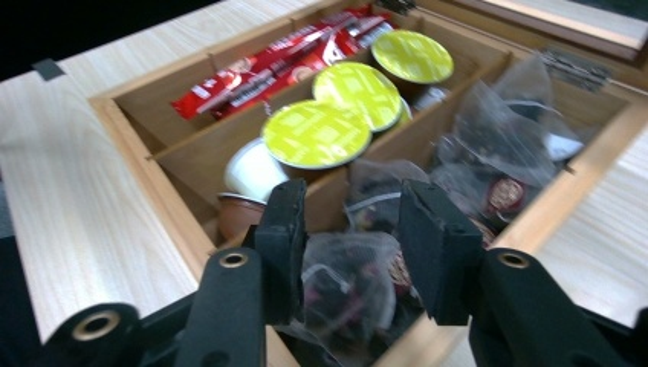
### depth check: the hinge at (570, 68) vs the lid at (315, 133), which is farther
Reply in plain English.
The more distant is the hinge.

